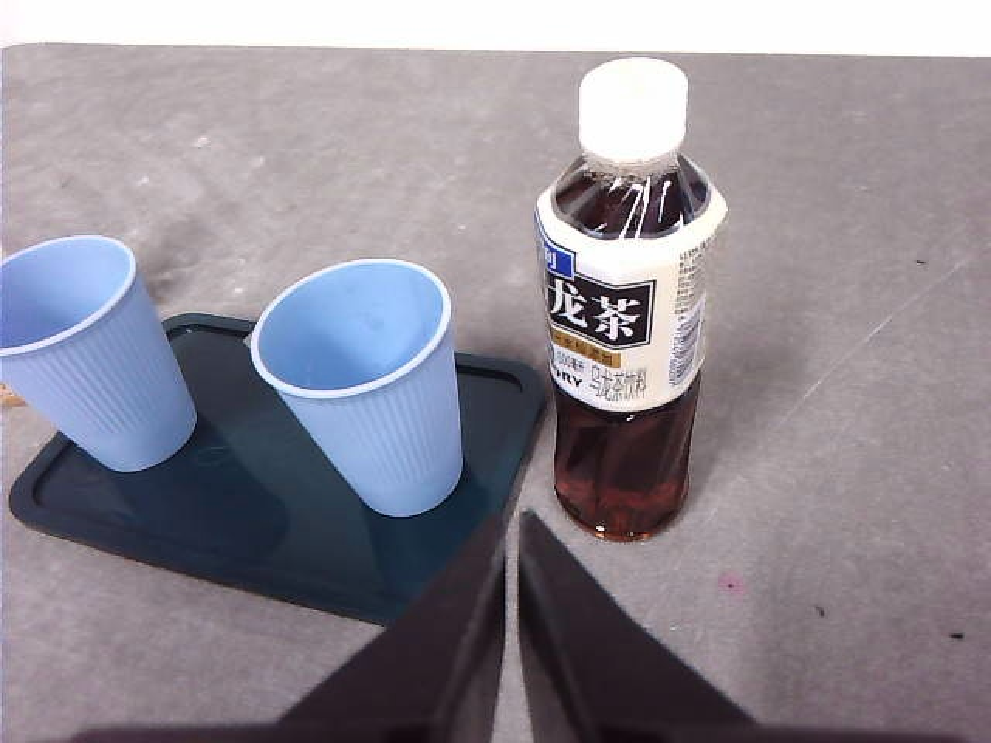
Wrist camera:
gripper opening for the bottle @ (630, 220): 5.2 centimetres
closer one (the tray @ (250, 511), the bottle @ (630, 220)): the bottle
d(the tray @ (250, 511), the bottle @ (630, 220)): 25.3 centimetres
